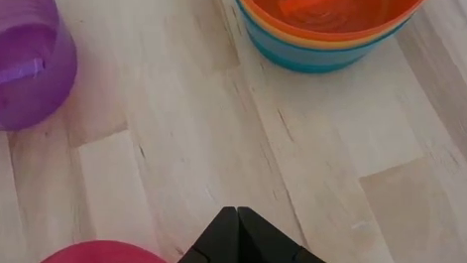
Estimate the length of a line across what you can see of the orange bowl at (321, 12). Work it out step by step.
Actual size ≈ 8.5 cm
Edge pixels: (251, 12), (411, 12)
Size in pixels = 411 − 251 = 160 px
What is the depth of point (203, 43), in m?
0.246
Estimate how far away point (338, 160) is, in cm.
21.5
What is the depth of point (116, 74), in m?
0.247
